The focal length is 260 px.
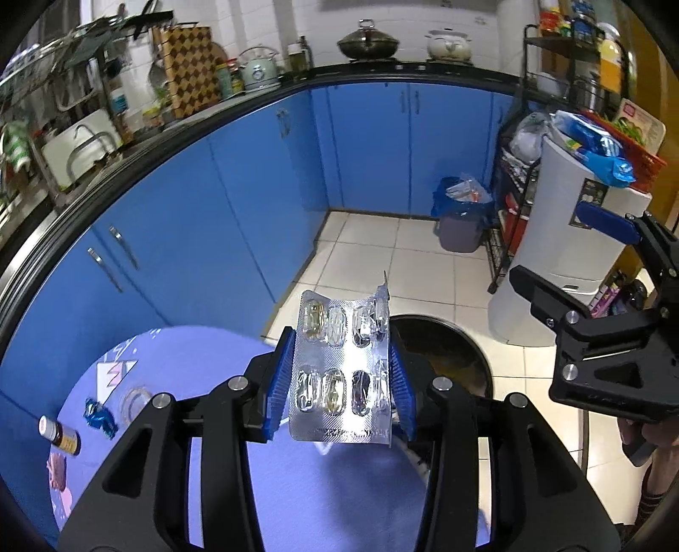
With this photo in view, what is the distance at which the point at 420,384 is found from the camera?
0.075m

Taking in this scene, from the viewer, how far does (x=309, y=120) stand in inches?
41.26

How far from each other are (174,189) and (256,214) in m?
0.352

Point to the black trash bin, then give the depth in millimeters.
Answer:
[463,353], 337 millimeters

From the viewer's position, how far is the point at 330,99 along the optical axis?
101.7 cm

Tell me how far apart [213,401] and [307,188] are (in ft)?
3.858

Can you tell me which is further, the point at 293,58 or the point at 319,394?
the point at 293,58

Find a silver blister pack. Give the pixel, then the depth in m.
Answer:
[340,374], 0.104 m

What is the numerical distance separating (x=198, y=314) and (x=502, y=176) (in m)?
1.174

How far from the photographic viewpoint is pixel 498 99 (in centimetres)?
77.1

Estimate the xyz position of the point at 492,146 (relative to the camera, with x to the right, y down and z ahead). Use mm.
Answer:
(695, -573, 936)

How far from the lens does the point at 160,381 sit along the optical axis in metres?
0.252

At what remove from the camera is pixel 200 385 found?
9.81 inches

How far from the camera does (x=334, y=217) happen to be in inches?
58.72

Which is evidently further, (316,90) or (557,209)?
(316,90)

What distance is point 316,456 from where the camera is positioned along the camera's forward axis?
0.191 metres

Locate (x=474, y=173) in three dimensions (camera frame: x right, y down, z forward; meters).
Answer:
(0.651, -0.476, 1.069)

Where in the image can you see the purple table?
[331, 501]

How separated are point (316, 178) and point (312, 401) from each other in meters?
1.265
